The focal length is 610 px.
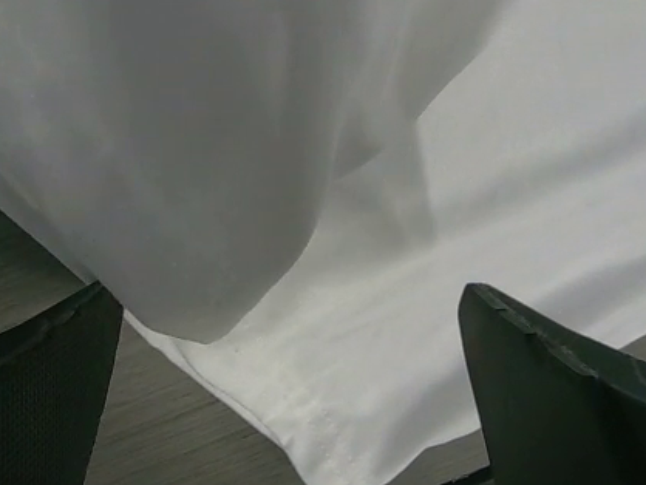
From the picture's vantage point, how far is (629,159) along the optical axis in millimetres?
171

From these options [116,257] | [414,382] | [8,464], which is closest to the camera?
[8,464]

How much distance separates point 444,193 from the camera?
15.9 cm

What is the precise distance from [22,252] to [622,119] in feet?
0.497

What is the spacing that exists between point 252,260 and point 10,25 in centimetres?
7.9

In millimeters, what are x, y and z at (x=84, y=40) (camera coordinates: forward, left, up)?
(104, 42, 35)

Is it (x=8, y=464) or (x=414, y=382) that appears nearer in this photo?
(x=8, y=464)

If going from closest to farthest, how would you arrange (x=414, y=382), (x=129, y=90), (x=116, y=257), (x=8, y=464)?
(x=8, y=464), (x=129, y=90), (x=116, y=257), (x=414, y=382)

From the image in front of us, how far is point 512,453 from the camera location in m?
0.117

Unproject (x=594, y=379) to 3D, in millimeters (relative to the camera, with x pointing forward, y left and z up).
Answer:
(87, -38, -19)

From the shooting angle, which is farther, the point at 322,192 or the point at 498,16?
the point at 322,192

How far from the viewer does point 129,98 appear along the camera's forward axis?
0.374 feet

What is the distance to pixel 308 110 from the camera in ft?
0.420

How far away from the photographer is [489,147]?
5.97 inches

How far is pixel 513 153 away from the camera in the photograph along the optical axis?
0.156 m

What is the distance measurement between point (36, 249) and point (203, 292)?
43 millimetres

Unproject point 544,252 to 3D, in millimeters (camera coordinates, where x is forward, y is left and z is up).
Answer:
(192, -70, -3)

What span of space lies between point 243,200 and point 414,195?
4.5 centimetres

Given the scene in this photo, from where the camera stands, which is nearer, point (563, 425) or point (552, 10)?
point (563, 425)

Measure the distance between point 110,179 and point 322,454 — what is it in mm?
145

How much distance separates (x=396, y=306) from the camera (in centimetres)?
19.0

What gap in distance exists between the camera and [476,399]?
139 millimetres

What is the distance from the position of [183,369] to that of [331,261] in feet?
0.182
